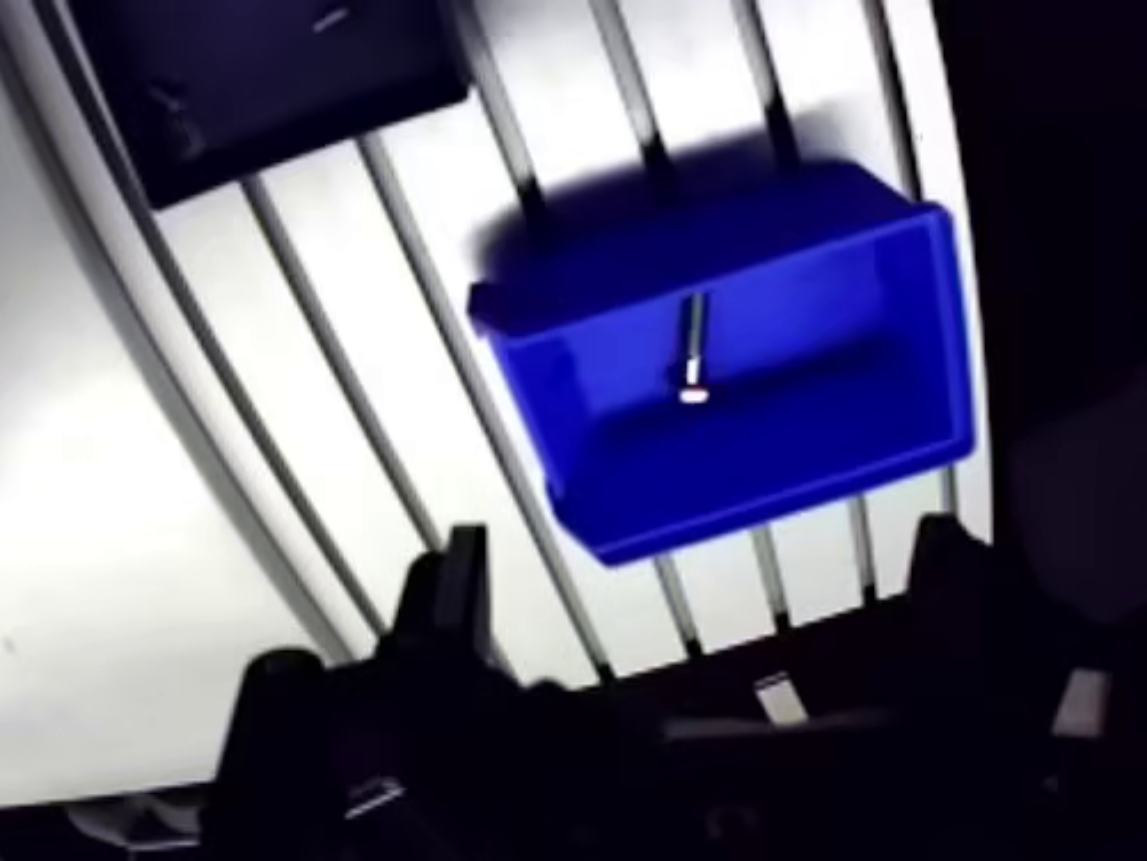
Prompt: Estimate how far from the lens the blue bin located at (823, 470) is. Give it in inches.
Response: 12.7 inches

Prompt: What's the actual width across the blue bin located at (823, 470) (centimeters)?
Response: 11.9 centimeters

